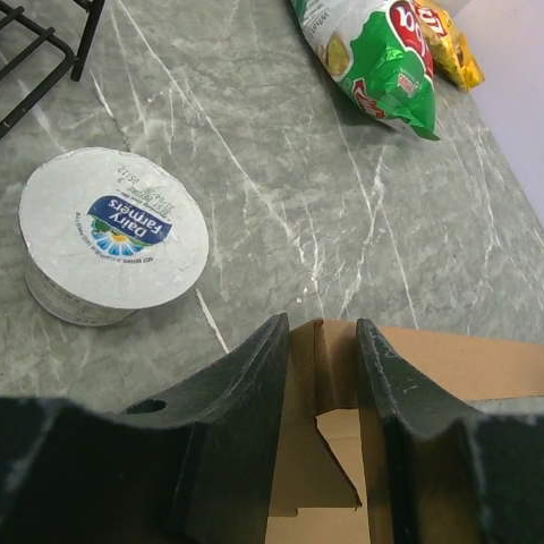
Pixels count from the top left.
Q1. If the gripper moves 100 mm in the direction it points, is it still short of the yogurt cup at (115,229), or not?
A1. no

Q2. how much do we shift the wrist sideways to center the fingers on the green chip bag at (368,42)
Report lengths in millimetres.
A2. 27 to the right

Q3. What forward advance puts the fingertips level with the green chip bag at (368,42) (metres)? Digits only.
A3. 0.304

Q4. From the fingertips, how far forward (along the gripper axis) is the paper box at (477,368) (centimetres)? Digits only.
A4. 0.9

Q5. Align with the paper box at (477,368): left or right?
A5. right

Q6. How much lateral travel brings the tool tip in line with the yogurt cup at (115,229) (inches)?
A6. 3.5 to the left

